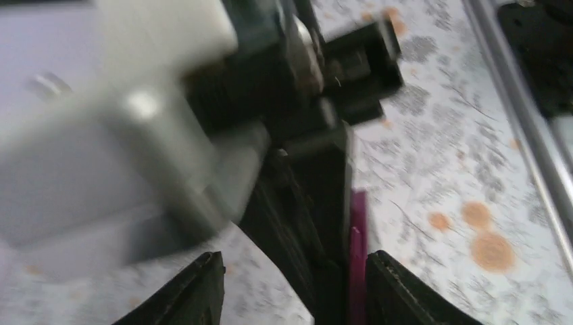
What depth does the camera see the surface at (404, 137) at? Roughly is fine. 38 cm
How far are the surface at (332, 118) and the surface at (147, 284) from each other? Roughly is fine. 39 cm
How far is the surface at (315, 230) from me, looking through this camera? Roughly is fine. 11 cm
